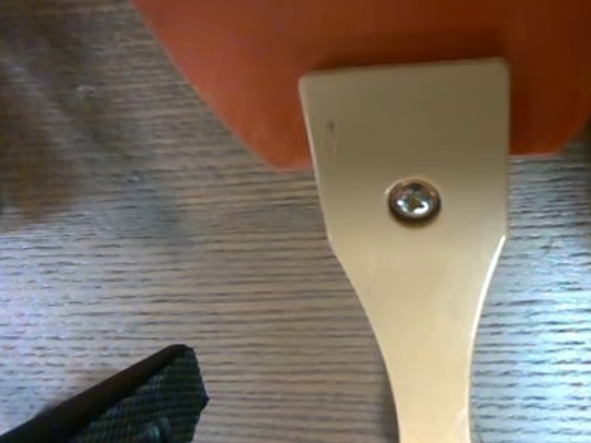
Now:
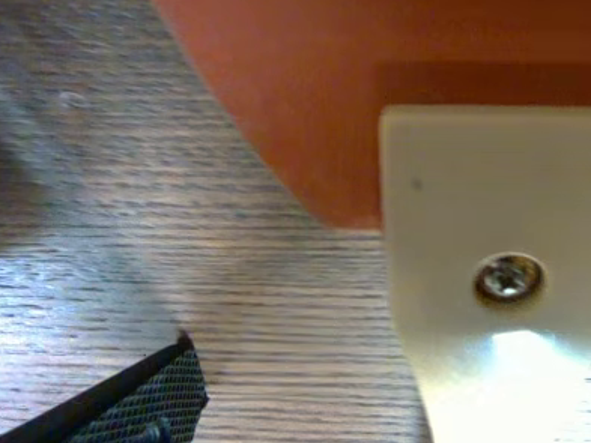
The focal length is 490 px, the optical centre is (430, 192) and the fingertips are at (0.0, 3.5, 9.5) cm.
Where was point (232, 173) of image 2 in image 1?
[209, 141]
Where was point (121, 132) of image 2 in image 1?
[124, 115]
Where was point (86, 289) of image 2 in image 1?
[106, 245]
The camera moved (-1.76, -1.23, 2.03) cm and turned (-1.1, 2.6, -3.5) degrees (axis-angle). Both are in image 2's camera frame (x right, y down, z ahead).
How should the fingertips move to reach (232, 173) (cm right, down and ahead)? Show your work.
Match in image 1: (209, 141)
Lens distortion: small
With the camera's turn undone = (209, 141) rotated by (1.1, -2.6, 3.5) degrees = (185, 116)
Disparity in y = 116 - 173 = -57 px
Pixels from centre = 116 - 192 = -76 px
Depth = (focal length * move down - pixels from centre * move ahead) / disparity = (490 * (-1.23) - (-76) * 2.03) / (-57) = (-602.7 - (-154.28)) / (-57) = -448.42 / (-57) = 7.9 cm
Right of the camera = (x - centre x) * depth / focal length = (232 - 430) * 7.9 / 490 = -3.2 cm
Down from the camera = (y - centre y) * depth / focal length = (173 - 192) * 7.9 / 490 = -0.3 cm
From the fingertips = (right, down, depth) - fingertips = (-3.2, -0.3, 7.9) - (0.0, 3.5, 9.5) = (-3.2, -3.8, -1.6) cm
Between the fingers? no
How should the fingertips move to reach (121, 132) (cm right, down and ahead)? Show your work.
Match in image 1: (124, 115)
Lens distortion: small
With the camera's turn undone = (124, 115) rotated by (1.1, -2.6, 3.5) degrees = (97, 83)
Disparity in y = 83 - 132 = -49 px
Pixels from centre = 83 - 192 = -109 px
Depth = (focal length * move down - pixels from centre * move ahead) / disparity = (490 * (-1.23) - (-109) * 2.03) / (-49) = (-602.7 - (-221.27)) / (-49) = -381.43 / (-49) = 7.8 cm
Right of the camera = (x - centre x) * depth / focal length = (121 - 430) * 7.8 / 490 = -4.9 cm
Down from the camera = (y - centre y) * depth / focal length = (132 - 192) * 7.8 / 490 = -1.0 cm
From the fingertips = (right, down, depth) - fingertips = (-4.9, -1.0, 7.8) - (0.0, 3.5, 9.5) = (-4.9, -4.5, -1.7) cm
Between the fingers? no
